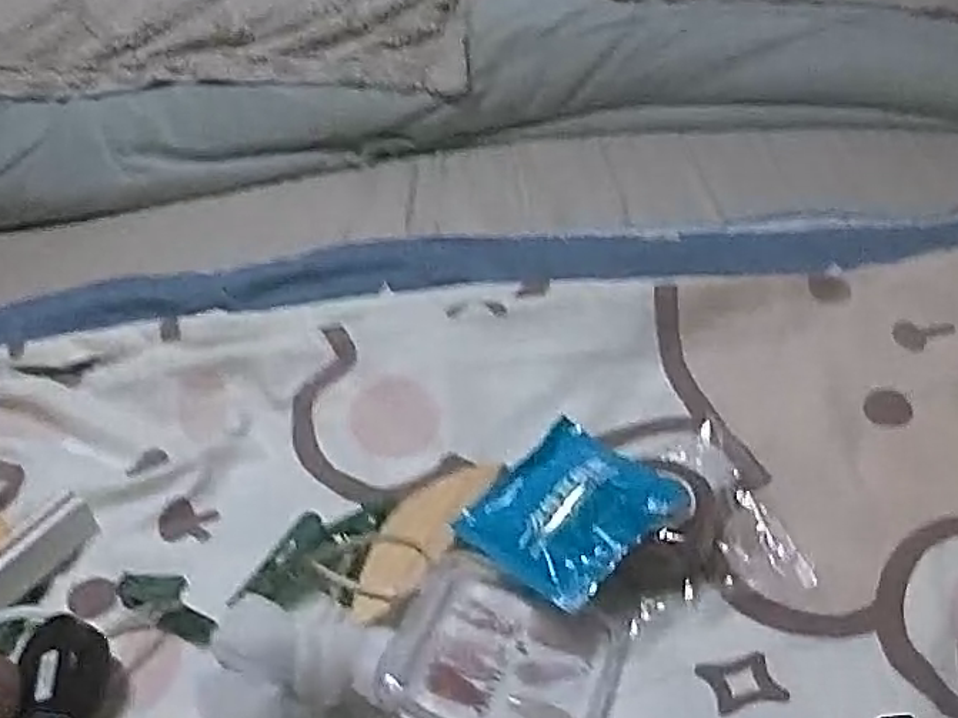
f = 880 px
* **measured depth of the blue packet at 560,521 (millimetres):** 312
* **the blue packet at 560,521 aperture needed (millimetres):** 62
